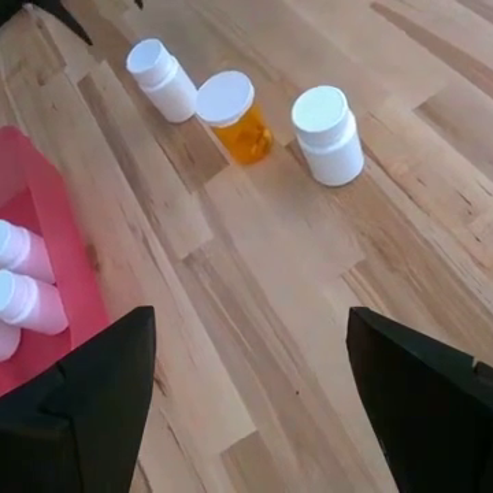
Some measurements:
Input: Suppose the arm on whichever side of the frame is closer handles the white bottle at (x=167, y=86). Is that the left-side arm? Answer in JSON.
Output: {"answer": "yes"}
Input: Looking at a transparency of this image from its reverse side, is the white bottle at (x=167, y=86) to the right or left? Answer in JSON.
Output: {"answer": "right"}
